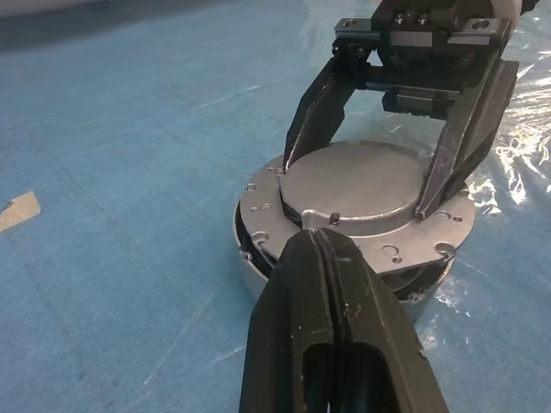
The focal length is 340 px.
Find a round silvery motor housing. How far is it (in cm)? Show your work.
Location: (353, 188)
Edges: (236, 209), (464, 239)
Size in pixels = sqrt((464 - 236)**2 + (239 - 209)**2) = 230 px
Real size ~ 8.1 cm
Depth = focal length * real size / size in pixels = 340 * 8.1 / 230 = 12.0 cm
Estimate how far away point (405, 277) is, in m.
0.111
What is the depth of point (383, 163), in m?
0.134
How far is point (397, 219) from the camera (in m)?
0.114
